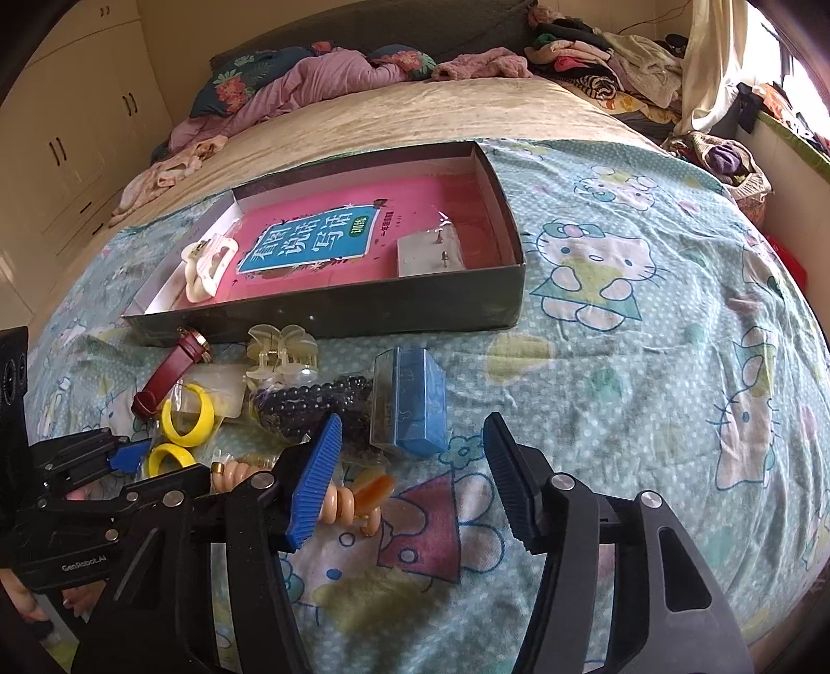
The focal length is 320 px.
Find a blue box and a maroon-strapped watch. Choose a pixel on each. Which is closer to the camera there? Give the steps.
Blue box: pixel (410, 384), depth ≈ 12.9 cm
Maroon-strapped watch: pixel (191, 349), depth ≈ 16.0 cm
Comparison: 12.9 < 16.0
Closer: blue box
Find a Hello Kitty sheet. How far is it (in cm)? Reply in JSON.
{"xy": [664, 359], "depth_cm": 13.4}
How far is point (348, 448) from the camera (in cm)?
13.7
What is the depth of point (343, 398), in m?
0.14
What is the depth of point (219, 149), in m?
0.87
